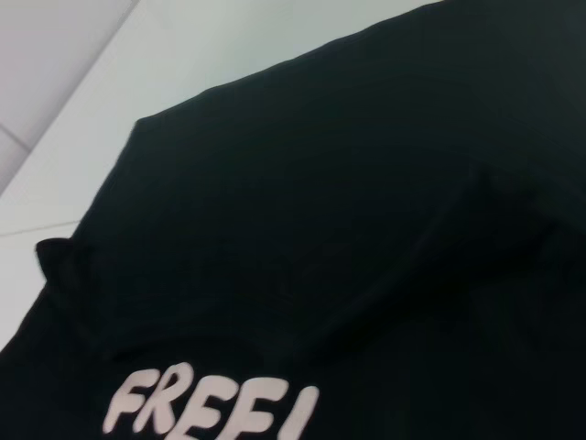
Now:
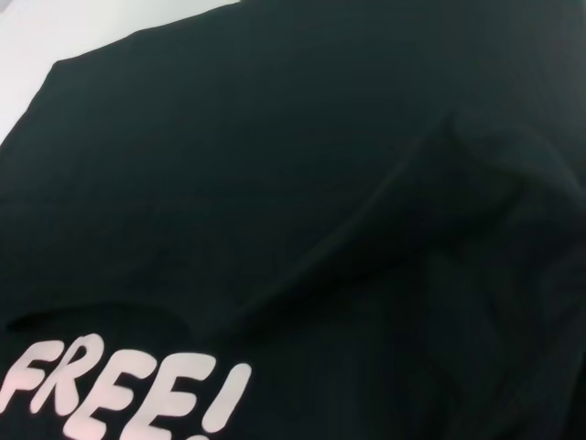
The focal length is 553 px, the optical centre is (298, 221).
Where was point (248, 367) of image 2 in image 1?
[316, 388]
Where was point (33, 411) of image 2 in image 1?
[136, 430]
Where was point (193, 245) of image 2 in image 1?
[263, 281]
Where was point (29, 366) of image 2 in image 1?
[131, 391]
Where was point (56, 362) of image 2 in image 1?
[153, 388]
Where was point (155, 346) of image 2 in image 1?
[235, 372]
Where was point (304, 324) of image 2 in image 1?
[362, 350]
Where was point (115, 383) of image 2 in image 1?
[204, 405]
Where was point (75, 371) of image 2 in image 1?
[170, 395]
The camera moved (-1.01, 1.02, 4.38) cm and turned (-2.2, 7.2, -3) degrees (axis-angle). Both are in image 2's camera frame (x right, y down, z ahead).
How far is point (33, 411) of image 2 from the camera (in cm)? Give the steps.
In image 1: (136, 430)
Lens distortion: small
Corrected for the turn = (136, 430) rotated by (2.2, -7.2, 3) degrees = (49, 404)
Parallax in x = 49 - 33 = 16 px
Pixels from centre = 49 - 298 = -249 px
Depth = (focal length * move right - pixels from centre * move ahead) / parallax = (553 * (-1.01) - (-249) * 4.38) / 16 = (-558.53 - (-1090.62)) / 16 = 532.09 / 16 = 33.3 cm
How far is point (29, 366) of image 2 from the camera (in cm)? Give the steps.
In image 1: (131, 391)
Lens distortion: small
Corrected for the turn = (131, 391) rotated by (2.2, -7.2, 3) degrees = (45, 365)
Parallax in x = 45 - 29 = 16 px
Pixels from centre = 45 - 298 = -253 px
Depth = (focal length * move right - pixels from centre * move ahead) / parallax = (553 * (-1.01) - (-253) * 4.38) / 16 = (-558.53 - (-1108.14)) / 16 = 549.61 / 16 = 34.4 cm
